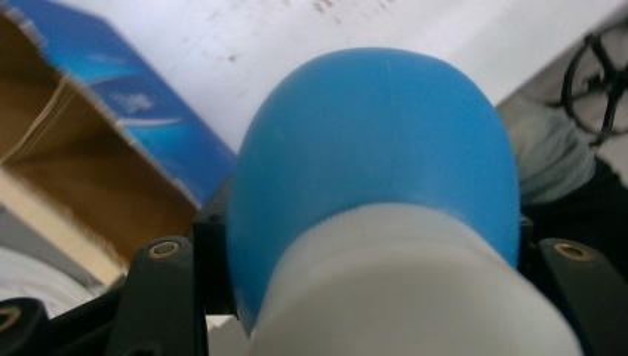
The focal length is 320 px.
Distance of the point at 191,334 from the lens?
2.4 inches

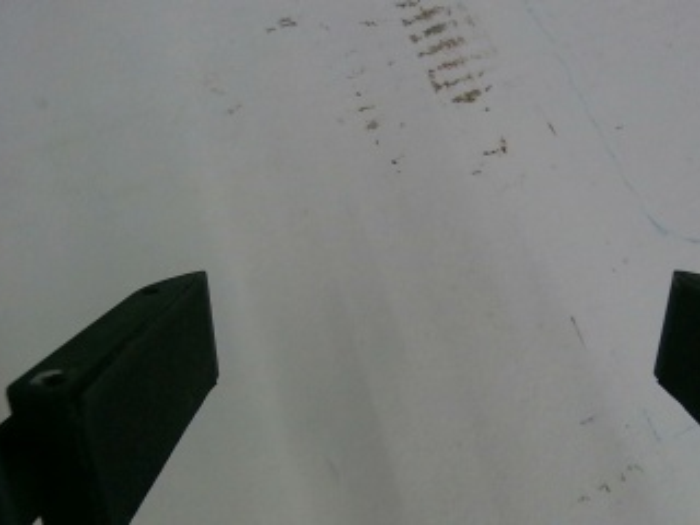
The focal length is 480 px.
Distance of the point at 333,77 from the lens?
9.6 inches

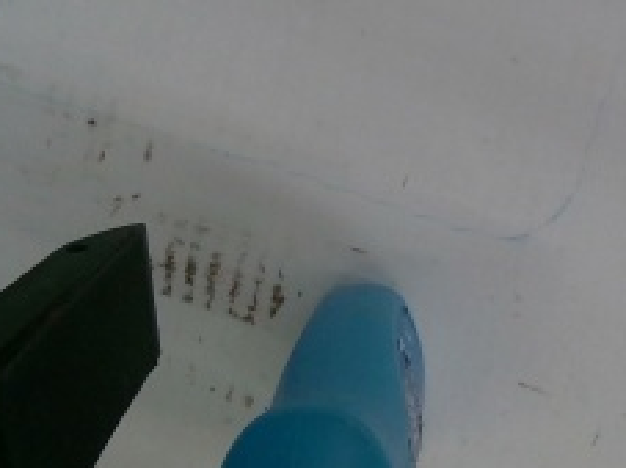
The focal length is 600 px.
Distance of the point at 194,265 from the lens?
11.9 inches

